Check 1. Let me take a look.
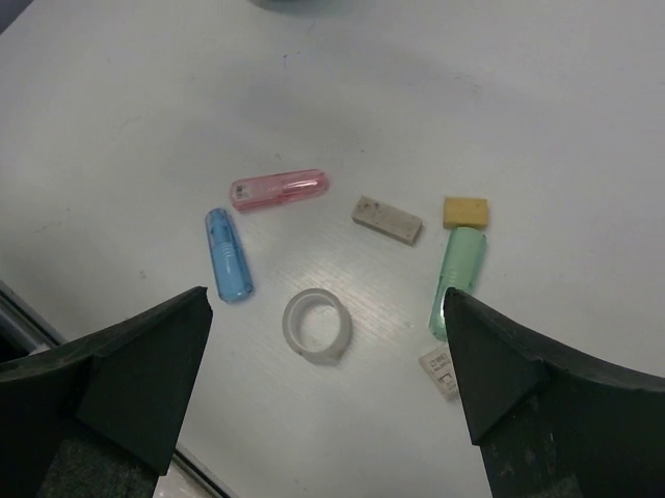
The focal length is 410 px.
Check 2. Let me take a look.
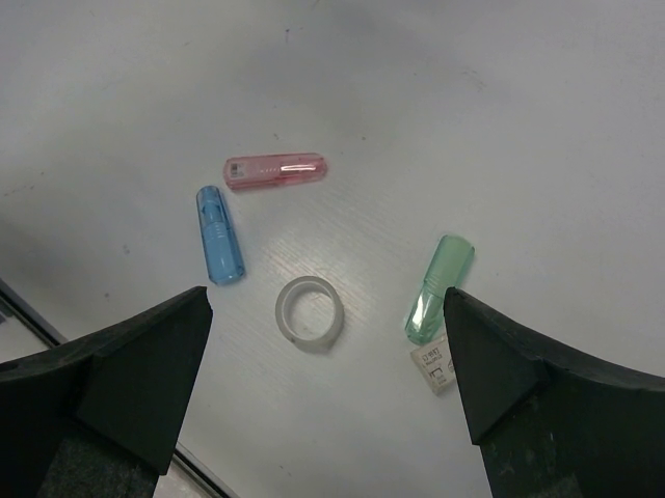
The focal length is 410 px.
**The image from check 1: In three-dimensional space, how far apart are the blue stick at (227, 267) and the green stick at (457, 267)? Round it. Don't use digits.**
Eighteen centimetres

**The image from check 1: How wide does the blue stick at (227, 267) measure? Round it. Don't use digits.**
Three centimetres

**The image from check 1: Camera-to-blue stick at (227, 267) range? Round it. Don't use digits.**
Thirty-three centimetres

